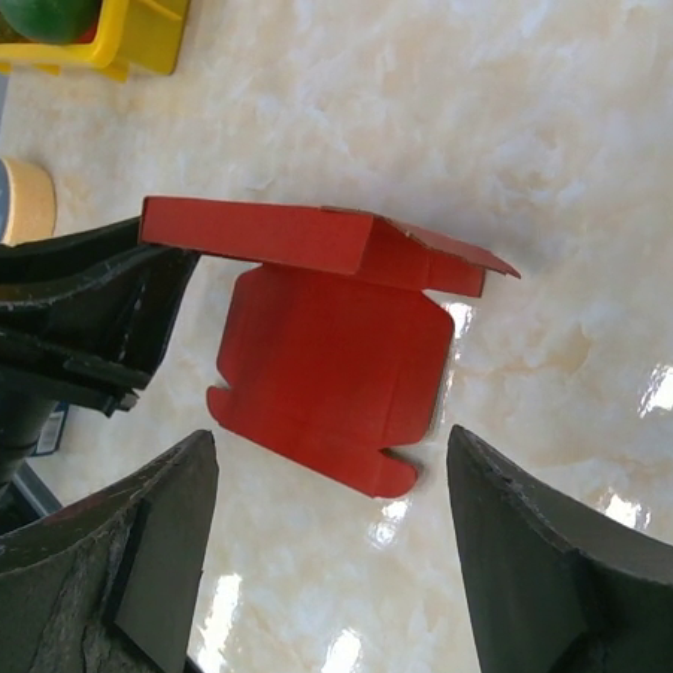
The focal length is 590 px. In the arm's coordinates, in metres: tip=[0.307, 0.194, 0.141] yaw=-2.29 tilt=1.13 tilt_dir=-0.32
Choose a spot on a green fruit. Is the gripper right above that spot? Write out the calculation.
Green fruit: pixel (44, 21)
Where the gripper would land: (528, 437)
Gap right in the picture ≈ -0.266 m
Gap up in the picture ≈ 0.259 m
Picture right, in the arm's axes = (cos(yaw), sin(yaw)) = (cos(-2.29), sin(-2.29)) = (-0.659, -0.752)
Picture up, in the arm's axes = (-sin(yaw), cos(yaw)) = (0.752, -0.659)
Move = gap right × picture right + gap up × picture up = -0.266 × (-0.659, -0.752) + 0.259 × (0.752, -0.659) = (0.370, 0.029) m
New position = tip + move = (0.307, 0.194) + (0.370, 0.029) = (0.677, 0.223) m
Length of the move = √(0.370² + 0.029²) = 0.371 m
Lined up (within 0.02 m)? 0.371 ≥ 0.02, so no
